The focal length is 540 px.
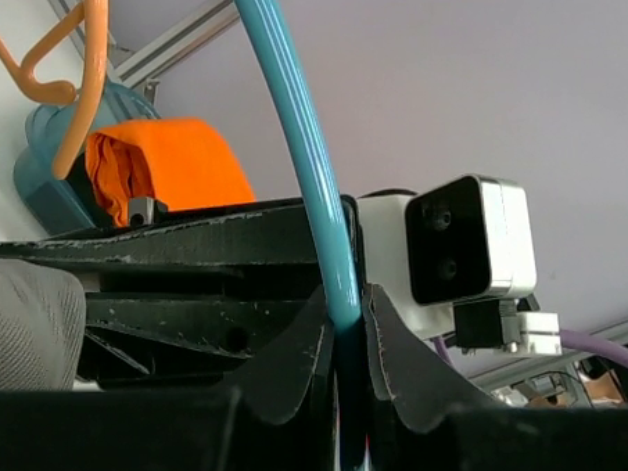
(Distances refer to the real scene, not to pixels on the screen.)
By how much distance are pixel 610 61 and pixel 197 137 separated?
1.968 feet

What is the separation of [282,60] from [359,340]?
5.3cm

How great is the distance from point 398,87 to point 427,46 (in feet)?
0.252

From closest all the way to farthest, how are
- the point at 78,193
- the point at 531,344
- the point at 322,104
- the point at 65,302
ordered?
1. the point at 65,302
2. the point at 531,344
3. the point at 78,193
4. the point at 322,104

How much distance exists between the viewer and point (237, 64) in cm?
92.8

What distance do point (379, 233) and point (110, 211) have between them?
1.534 ft

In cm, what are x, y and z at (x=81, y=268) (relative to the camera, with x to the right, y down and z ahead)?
(-6.9, 1.0, 16.4)

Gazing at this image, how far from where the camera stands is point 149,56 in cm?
80.6

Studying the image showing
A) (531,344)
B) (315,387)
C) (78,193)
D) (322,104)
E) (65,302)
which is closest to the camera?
(315,387)

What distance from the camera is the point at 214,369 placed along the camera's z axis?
7.37 inches

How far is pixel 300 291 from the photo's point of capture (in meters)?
0.182

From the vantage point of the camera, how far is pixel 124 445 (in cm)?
3.3

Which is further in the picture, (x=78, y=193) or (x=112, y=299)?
(x=78, y=193)

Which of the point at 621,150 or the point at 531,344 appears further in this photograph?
the point at 621,150

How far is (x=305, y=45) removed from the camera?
879 mm

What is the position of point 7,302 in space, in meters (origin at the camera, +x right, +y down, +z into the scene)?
(-0.080, 0.018, 0.146)

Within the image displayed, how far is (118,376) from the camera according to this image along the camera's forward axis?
19.4cm

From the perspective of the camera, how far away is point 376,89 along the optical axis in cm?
86.3

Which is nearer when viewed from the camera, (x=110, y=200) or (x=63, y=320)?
(x=63, y=320)

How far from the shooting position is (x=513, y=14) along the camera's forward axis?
2.522 ft

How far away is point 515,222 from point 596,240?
0.743m

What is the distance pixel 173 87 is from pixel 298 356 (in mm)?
955

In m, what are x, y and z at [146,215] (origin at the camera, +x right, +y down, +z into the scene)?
(-0.066, -0.008, 0.218)
